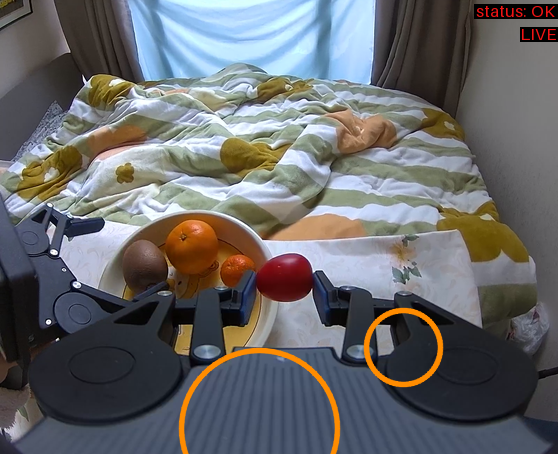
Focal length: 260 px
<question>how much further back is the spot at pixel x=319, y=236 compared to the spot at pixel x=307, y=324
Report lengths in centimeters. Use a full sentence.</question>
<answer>In this image, the spot at pixel x=319, y=236 is behind the spot at pixel x=307, y=324 by roughly 22.1 cm.</answer>
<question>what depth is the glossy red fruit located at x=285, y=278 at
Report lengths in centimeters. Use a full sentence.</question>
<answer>The range from the camera to the glossy red fruit located at x=285, y=278 is 13.0 cm.</answer>
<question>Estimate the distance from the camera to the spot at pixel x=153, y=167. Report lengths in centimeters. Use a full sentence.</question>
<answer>The camera depth at the spot at pixel x=153, y=167 is 64.4 cm.</answer>
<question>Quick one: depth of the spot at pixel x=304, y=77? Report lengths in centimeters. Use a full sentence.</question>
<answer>Judging by eye, the spot at pixel x=304, y=77 is 124.1 cm from the camera.</answer>
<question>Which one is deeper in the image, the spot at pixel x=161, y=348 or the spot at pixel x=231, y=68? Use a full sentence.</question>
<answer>From the camera's viewpoint, the farther of the spot at pixel x=231, y=68 and the spot at pixel x=161, y=348 is the spot at pixel x=231, y=68.</answer>
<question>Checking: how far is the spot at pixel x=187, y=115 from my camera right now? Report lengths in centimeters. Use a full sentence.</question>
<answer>The spot at pixel x=187, y=115 has a depth from the camera of 78.1 cm.</answer>
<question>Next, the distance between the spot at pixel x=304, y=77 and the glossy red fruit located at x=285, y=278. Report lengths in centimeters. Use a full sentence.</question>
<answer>The distance separating the spot at pixel x=304, y=77 and the glossy red fruit located at x=285, y=278 is roughly 135.1 cm.</answer>
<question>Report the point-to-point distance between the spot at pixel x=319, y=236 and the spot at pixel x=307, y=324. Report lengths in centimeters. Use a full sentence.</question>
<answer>The distance from the spot at pixel x=319, y=236 to the spot at pixel x=307, y=324 is 23.5 cm.</answer>
